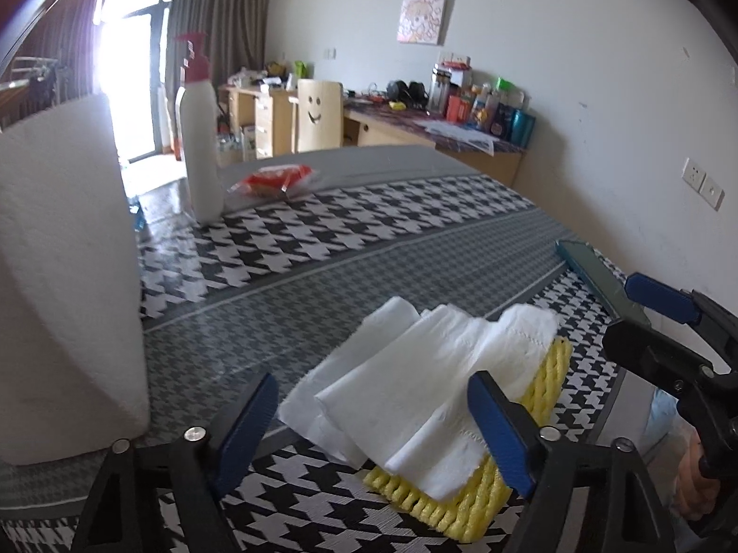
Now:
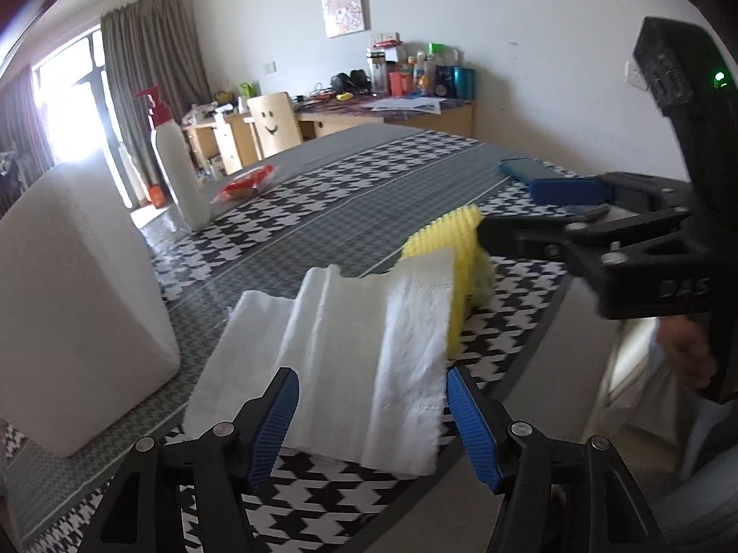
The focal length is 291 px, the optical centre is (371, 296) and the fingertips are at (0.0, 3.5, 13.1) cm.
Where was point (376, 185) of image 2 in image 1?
[425, 234]
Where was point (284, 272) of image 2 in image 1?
[299, 332]
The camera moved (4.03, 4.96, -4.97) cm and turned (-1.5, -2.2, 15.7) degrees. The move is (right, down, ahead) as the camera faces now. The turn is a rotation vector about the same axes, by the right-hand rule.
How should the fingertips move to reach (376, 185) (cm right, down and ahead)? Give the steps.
Same point in image 1: (425, 234)
Lens distortion: small
Corrected for the turn = (425, 234) rotated by (1.5, 2.2, -15.7) degrees = (417, 212)
Shift in x = 417 - 376 = 41 px
Pixels from centre = 417 - 371 = 46 px
Depth = (focal length * move right - pixels from centre * move ahead) / shift = (291 * 4.03 - 46 * (-4.97)) / 41 = (1172.73 - (-228.62)) / 41 = 1401.35 / 41 = 34.2 cm
Right of the camera: about 0.5 cm
Down from the camera: about -13.7 cm
Offset = (right, down, depth) - fingertips = (0.5, -13.7, 34.2) - (0.0, 3.5, 13.1) = (0.5, -17.2, 21.1) cm
Between the fingers? no
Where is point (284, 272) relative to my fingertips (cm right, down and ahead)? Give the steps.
Same point in image 1: (299, 332)
Lens distortion: small
Corrected for the turn = (299, 332) rotated by (1.5, 2.2, -15.7) degrees = (322, 341)
Shift in y = 341 - 272 = 69 px
Pixels from centre = 341 - 296 = 45 px
Depth = (focal length * move down - pixels from centre * move ahead) / shift = (291 * 4.96 - 45 * (-4.97)) / 69 = (1443.36 - (-223.65)) / 69 = 1667.01 / 69 = 24.2 cm
Right of the camera: about -7.5 cm
Down from the camera: about -2.1 cm
Offset = (right, down, depth) - fingertips = (-7.5, -2.1, 24.2) - (0.0, 3.5, 13.1) = (-7.5, -5.6, 11.1) cm
Between the fingers? no
